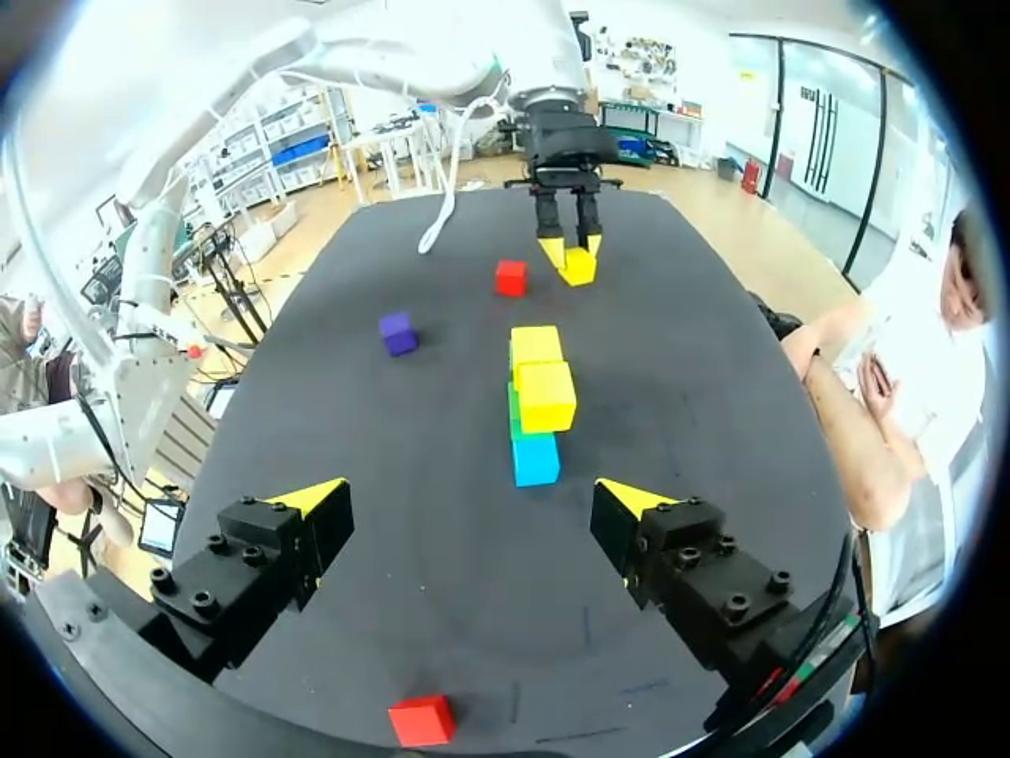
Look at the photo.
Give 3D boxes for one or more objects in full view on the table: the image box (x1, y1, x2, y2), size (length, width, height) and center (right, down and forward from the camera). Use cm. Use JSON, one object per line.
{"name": "purple cube", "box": [380, 311, 418, 357], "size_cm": [3.2, 3.0, 2.9], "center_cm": [-10.7, -4.5, 32.7]}

